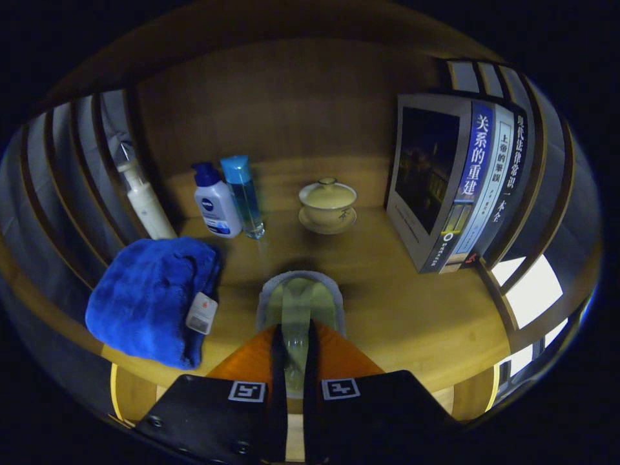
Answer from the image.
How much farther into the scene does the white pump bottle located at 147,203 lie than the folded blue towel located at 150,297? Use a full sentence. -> Seen from the camera, the white pump bottle located at 147,203 lies further off than the folded blue towel located at 150,297 by about 3.9 inches.
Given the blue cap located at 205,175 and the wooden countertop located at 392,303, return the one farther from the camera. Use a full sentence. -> Looking at the blue cap located at 205,175 and the wooden countertop located at 392,303, the one further back is the blue cap.
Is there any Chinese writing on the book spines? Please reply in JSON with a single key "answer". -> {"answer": "yes"}
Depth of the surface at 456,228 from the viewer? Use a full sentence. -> The surface at 456,228 has a depth from the camera of 7.4 inches.
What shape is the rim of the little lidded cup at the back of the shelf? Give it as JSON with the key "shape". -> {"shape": "round"}
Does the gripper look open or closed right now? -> Nearly closed
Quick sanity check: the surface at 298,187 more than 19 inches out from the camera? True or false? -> False
